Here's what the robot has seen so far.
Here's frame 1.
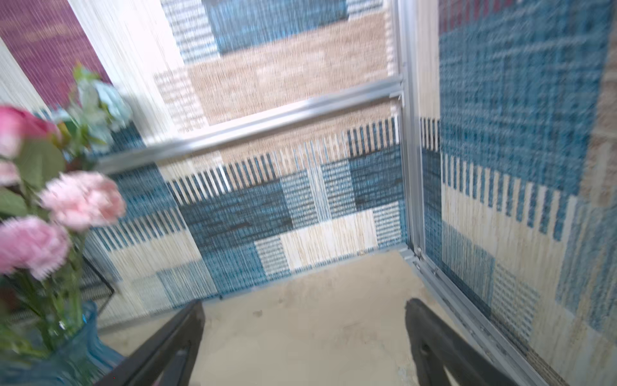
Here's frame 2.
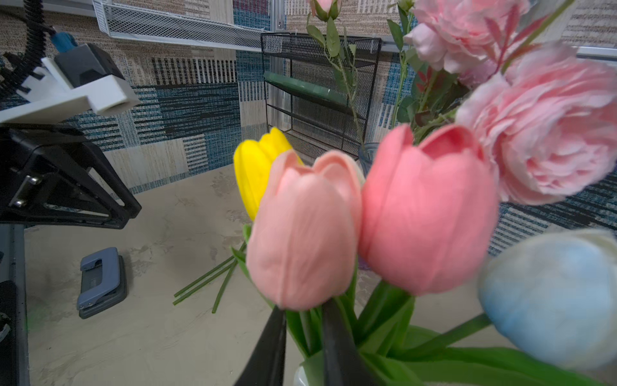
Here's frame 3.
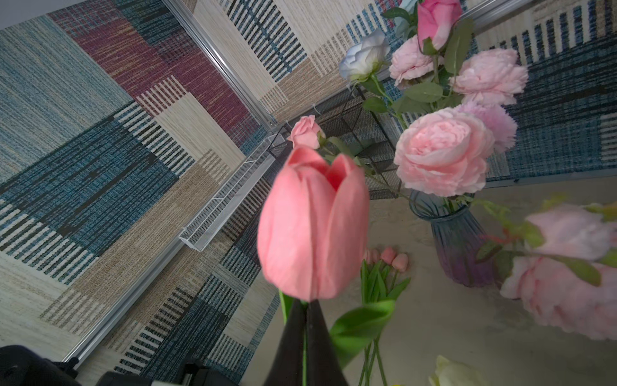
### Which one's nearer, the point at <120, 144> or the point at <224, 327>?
point at <120, 144>

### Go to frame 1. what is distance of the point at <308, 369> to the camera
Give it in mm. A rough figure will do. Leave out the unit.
384

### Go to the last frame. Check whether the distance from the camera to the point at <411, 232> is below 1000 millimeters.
yep

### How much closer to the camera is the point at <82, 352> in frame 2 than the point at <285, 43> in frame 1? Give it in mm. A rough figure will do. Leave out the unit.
121

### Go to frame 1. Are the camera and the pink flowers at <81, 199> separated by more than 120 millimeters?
yep

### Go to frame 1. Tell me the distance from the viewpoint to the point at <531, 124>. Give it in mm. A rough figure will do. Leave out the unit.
254

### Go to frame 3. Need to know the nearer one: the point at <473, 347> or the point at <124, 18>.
point at <473, 347>

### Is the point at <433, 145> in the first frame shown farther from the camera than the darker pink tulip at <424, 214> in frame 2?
yep

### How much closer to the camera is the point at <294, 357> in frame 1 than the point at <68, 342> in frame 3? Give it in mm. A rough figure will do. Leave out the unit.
75

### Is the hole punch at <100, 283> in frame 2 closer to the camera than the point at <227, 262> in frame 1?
yep

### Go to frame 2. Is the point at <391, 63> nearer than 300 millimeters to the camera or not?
nope

